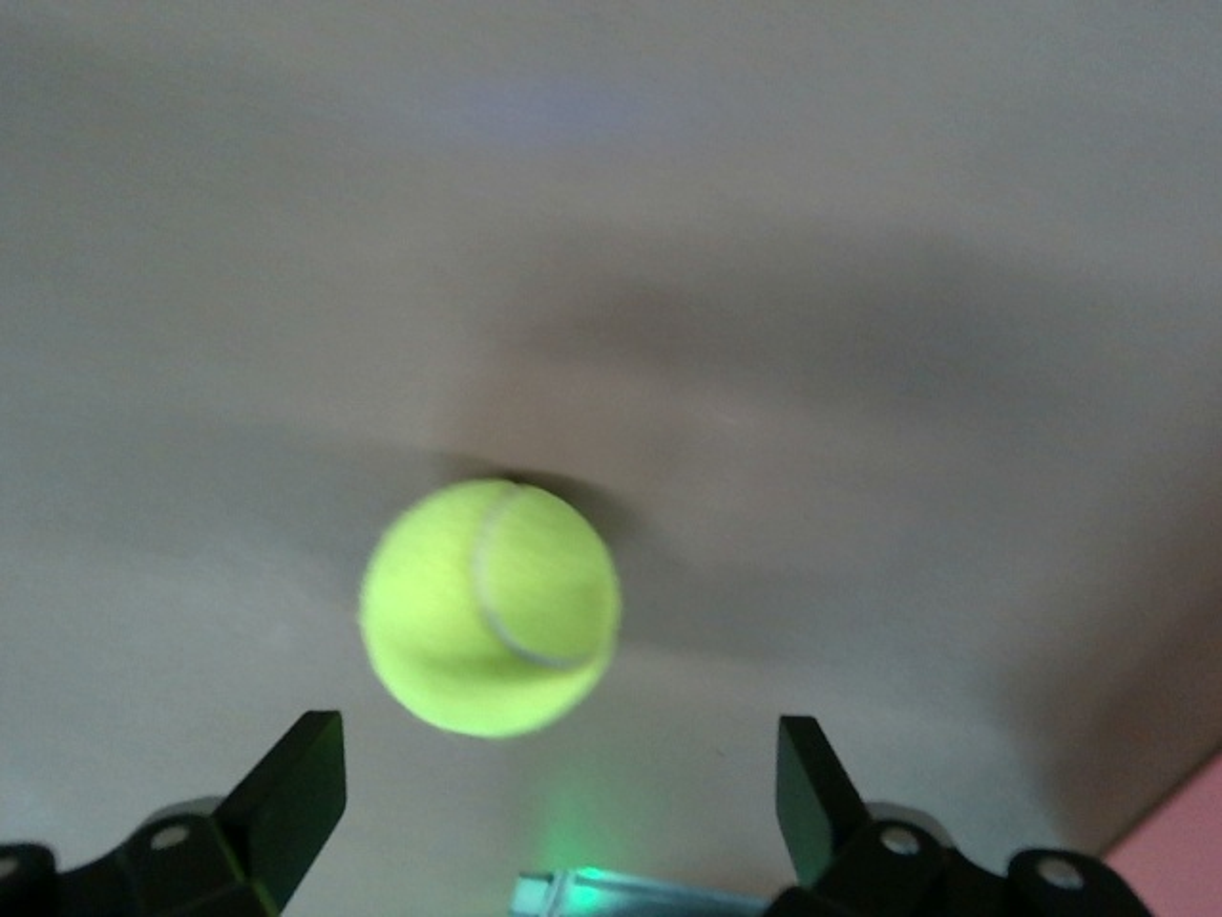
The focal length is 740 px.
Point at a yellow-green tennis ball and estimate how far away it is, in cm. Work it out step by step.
Location: (489, 593)
Edge pixels: (361, 608), (619, 608)
Apparent size = 619 − 361 = 258 px
Physical size ≈ 6.8 cm
Depth = focal length × physical size ÷ apparent size = 740 × 6.8 ÷ 258 = 19.5 cm
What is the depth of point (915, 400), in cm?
19.7
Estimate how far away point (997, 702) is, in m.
0.258
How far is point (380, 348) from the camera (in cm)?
19.5
